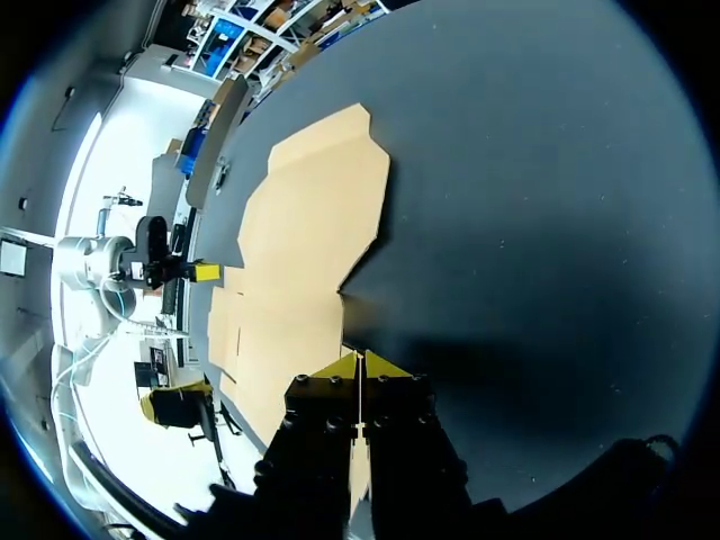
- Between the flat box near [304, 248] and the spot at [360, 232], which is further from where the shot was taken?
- The farther one is the flat box near [304, 248].
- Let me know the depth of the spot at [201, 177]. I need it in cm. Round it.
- The spot at [201, 177] sits about 140 centimeters away.
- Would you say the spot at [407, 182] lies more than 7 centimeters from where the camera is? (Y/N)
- Y
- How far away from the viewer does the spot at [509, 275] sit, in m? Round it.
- Around 0.10 meters.
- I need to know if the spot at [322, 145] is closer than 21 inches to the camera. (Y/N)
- Y
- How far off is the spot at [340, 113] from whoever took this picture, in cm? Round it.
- Somewhere near 21 centimeters.
